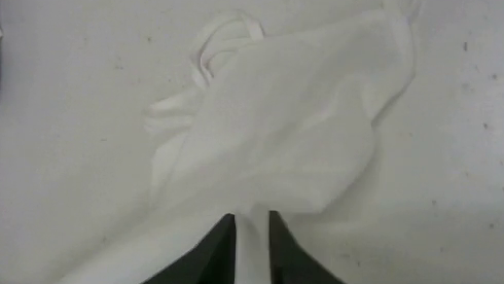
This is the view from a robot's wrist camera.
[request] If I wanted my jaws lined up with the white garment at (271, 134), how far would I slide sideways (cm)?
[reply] Estimate: 0.9 cm to the right.
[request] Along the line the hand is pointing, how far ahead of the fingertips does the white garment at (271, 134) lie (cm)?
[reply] About 9.9 cm along the axis.
